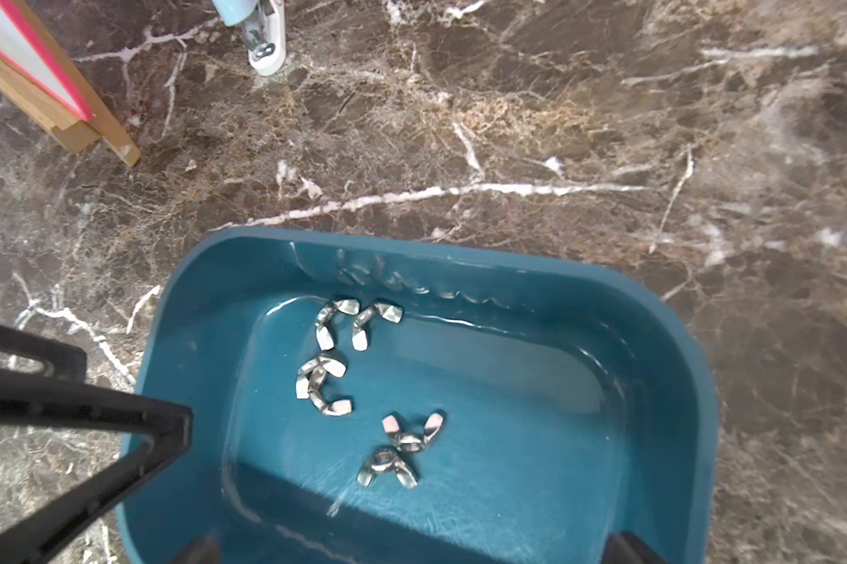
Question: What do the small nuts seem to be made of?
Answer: They seem to be made of shiny, silvery metal.

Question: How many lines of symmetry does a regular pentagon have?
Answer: A regular pentagon has five lines of symmetry.

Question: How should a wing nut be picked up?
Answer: Pinch it gently by its wings.

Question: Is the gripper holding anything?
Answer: No, it doesn't appear to be holding anything.

Question: Find: distance between gripper tips and the box seen at <700, 410>. (Unit: inches)
Answer: 4.0 inches

